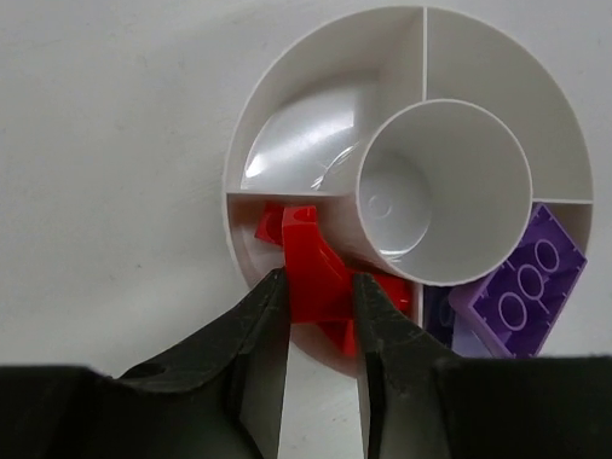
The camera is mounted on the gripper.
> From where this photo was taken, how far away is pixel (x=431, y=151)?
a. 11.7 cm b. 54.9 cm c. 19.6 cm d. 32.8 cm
c
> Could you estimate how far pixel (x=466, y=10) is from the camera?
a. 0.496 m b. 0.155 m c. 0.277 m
c
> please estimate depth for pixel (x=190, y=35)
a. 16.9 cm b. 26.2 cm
b
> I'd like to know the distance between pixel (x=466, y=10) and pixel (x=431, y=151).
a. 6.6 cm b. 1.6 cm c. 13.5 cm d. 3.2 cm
c
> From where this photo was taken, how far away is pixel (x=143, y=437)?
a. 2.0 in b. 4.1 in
a
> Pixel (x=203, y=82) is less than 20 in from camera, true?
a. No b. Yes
b
